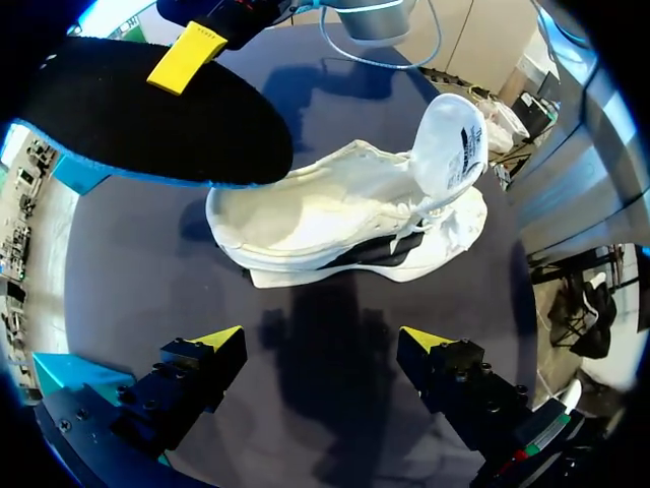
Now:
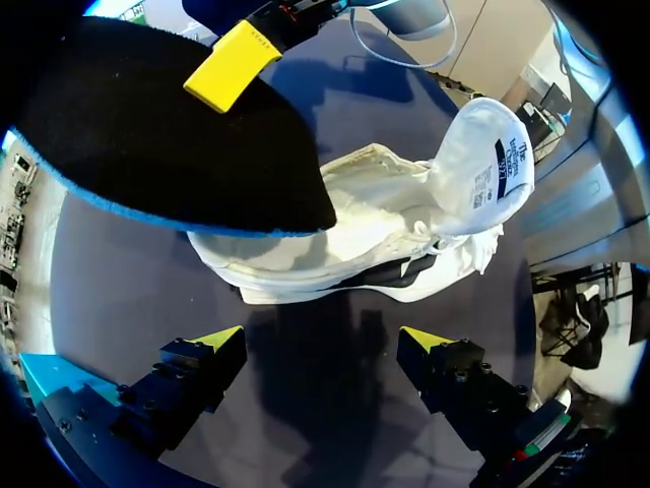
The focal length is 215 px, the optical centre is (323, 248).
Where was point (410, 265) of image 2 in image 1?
[399, 244]
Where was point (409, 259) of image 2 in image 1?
[396, 237]
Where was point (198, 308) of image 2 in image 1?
[210, 299]
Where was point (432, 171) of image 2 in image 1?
[411, 160]
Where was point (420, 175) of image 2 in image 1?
[401, 164]
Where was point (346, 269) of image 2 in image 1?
[338, 245]
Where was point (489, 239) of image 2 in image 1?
[472, 219]
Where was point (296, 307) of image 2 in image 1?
[300, 292]
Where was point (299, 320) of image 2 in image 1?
[303, 304]
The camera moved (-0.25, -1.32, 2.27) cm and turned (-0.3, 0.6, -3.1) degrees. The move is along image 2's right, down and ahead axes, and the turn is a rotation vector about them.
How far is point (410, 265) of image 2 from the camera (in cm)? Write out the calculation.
Same point in image 1: (399, 244)
Lens distortion: small
With the camera's turn undone = (399, 244) rotated by (0.3, -0.6, 3.1) degrees = (397, 247)
Parallax in y = 247 − 265 = -18 px
Pixels from centre = 247 − 248 = -1 px
Depth = (focal length × move down − pixels from centre × move ahead) ÷ parallax = (215 × (-1.32) − (-1) × 2.27) ÷ (-18) = (-283.8 − (-2.27)) ÷ (-18) = -281.53 ÷ (-18) = 15.6 cm
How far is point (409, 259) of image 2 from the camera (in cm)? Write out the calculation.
Same point in image 1: (396, 237)
Lens distortion: small
With the camera's turn undone = (396, 237) rotated by (0.3, -0.6, 3.1) degrees = (394, 240)
Parallax in y = 240 − 259 = -19 px
Pixels from centre = 240 − 248 = -8 px
Depth = (focal length × move down − pixels from centre × move ahead) ÷ parallax = (215 × (-1.32) − (-8) × 2.27) ÷ (-19) = (-283.8 − (-18.16)) ÷ (-19) = -265.64 ÷ (-19) = 14.0 cm
